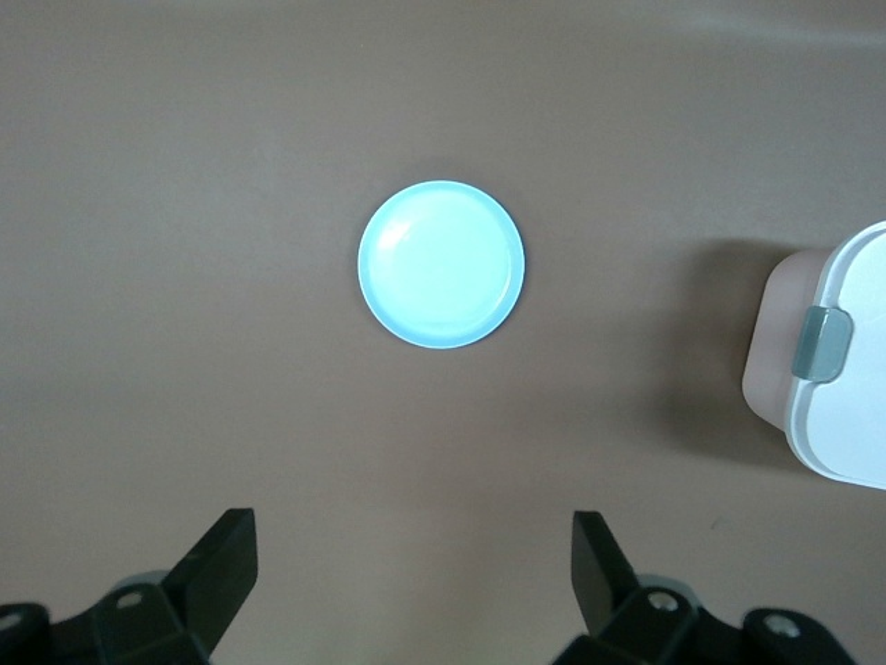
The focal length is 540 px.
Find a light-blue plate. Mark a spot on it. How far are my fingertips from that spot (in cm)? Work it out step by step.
Where the fingertips would meet: at (413, 541), depth ≈ 16.4 cm
Light-blue plate: at (440, 263), depth ≈ 60.9 cm
Forward = object depth − fingertip depth = 60.9 − 16.4 = 44.5 cm
Right of the fingertips ≈ 0.3 cm
Down from the fingertips ≈ -14.7 cm
Distance = √(forward² + right² + down²) = √(44.5² + 0.3² + (-14.7)²) = 46.9 cm
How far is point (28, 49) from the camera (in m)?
0.59
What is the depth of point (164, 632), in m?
0.09
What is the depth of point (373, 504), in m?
0.66
